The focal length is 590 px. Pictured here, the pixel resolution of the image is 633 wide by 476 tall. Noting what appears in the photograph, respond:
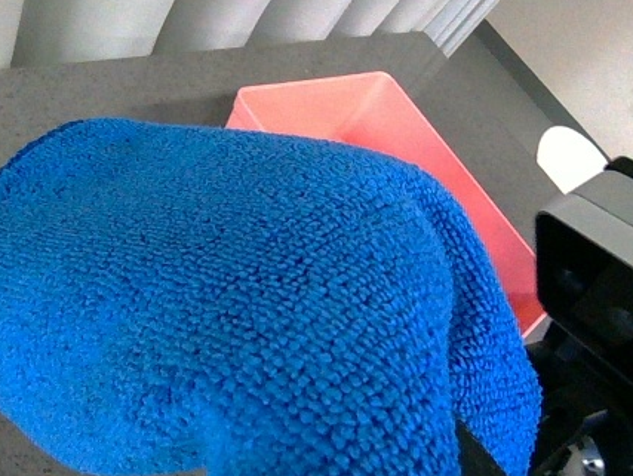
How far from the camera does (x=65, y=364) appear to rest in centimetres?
9.9

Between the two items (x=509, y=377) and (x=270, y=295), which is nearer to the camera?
(x=270, y=295)

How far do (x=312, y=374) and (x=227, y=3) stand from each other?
0.670 m

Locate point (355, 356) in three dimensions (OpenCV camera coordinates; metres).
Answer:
(0.005, 0.015, 0.072)

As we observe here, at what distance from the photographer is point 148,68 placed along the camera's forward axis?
64.1cm

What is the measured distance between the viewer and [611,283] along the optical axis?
151 millimetres

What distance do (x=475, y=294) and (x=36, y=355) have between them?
0.264 ft

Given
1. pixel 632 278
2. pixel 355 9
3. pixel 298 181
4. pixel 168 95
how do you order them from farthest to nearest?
1. pixel 355 9
2. pixel 168 95
3. pixel 632 278
4. pixel 298 181

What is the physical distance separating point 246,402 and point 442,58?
1.143 metres

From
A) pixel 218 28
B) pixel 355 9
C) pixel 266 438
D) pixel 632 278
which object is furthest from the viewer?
pixel 355 9

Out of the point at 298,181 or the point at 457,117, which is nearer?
the point at 298,181

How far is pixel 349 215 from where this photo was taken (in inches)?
3.76

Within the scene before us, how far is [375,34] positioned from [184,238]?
99.7cm

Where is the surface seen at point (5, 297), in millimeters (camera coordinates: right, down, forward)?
(-62, 12, 117)

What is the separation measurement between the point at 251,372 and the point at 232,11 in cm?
67.8

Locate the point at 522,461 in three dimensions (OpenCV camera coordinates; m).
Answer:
(0.040, 0.043, 0.112)

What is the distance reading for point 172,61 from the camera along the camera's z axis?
0.673 meters

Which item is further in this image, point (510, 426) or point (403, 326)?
point (510, 426)

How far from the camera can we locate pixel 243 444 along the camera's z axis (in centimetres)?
6.9

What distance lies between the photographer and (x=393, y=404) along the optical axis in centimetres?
6.9

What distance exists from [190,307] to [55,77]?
1.809 feet

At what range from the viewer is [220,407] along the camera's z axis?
72mm

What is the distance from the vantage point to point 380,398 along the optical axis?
0.226ft
